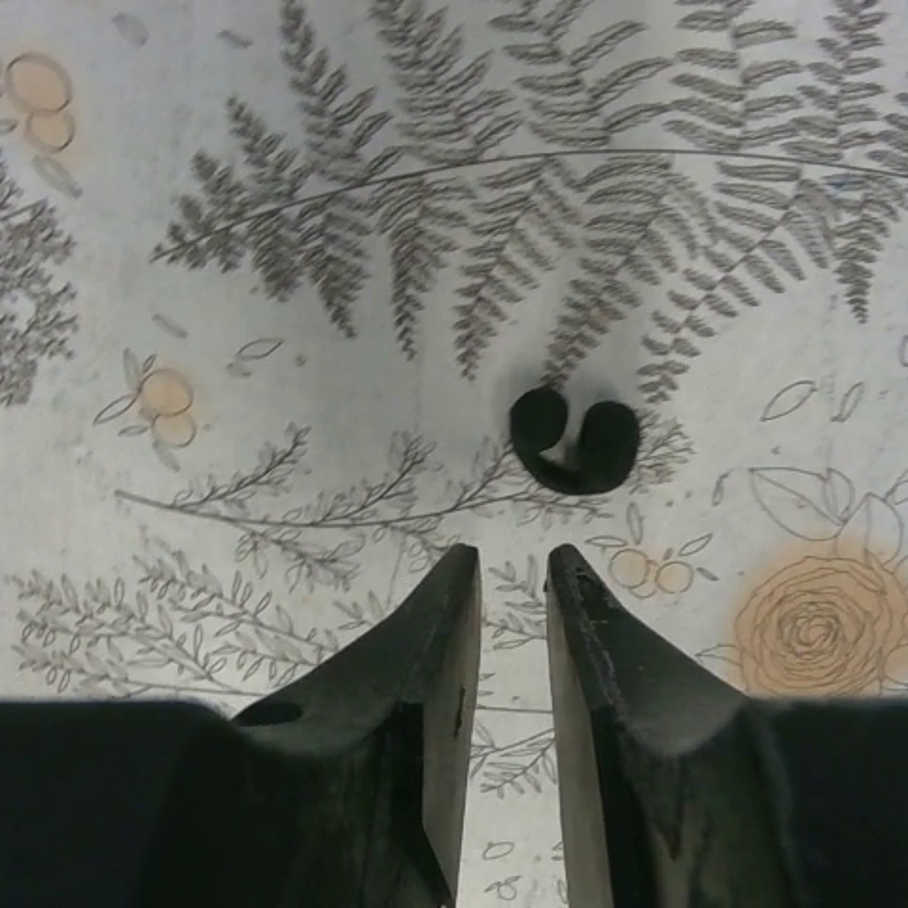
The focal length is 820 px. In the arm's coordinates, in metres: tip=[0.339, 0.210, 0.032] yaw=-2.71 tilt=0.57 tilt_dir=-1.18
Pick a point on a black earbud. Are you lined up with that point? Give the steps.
Black earbud: at (610, 447)
Spot straight below the gripper: (510, 507)
Offset right in the picture ≈ 0.022 m
Offset up in the picture ≈ 0.014 m
Picture right, in the arm's axes = (cos(yaw), sin(yaw)) = (cos(-2.71), sin(-2.71)) = (-0.908, -0.418)
Picture up, in the arm's axes = (-sin(yaw), cos(yaw)) = (0.418, -0.908)
Move = offset right × picture right + offset up × picture up = 0.022 × (-0.908, -0.418) + 0.014 × (0.418, -0.908) = (-0.014, -0.022) m
Goal = tip + move = (0.339, 0.210) + (-0.014, -0.022) = (0.325, 0.188) m
Distance to move = √((-0.014)² + (-0.022)²) = 0.026 m
Lined up (within 0.02 m)? 0.026 ≥ 0.02, so no
